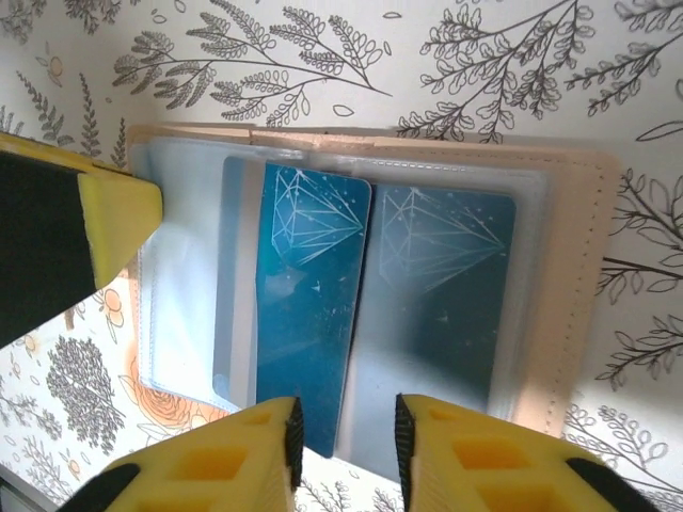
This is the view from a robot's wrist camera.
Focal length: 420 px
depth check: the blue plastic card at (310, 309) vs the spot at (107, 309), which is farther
the spot at (107, 309)
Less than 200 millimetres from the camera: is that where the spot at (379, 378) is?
yes
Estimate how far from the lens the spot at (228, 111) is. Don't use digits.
one hundred thirty-seven millimetres
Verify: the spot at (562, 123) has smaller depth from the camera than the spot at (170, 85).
yes
